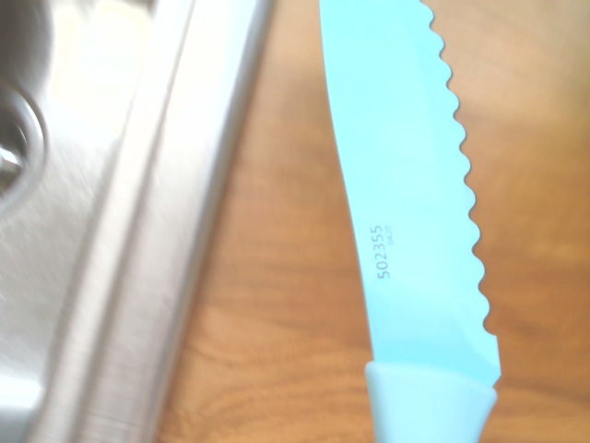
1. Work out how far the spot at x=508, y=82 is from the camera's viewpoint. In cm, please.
21.9
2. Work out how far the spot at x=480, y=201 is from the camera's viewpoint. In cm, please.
21.2
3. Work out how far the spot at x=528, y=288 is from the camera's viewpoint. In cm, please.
20.9
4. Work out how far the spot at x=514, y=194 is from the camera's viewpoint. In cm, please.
21.3
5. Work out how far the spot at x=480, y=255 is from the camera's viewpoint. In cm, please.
21.0
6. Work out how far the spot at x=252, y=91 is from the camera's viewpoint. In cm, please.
21.5
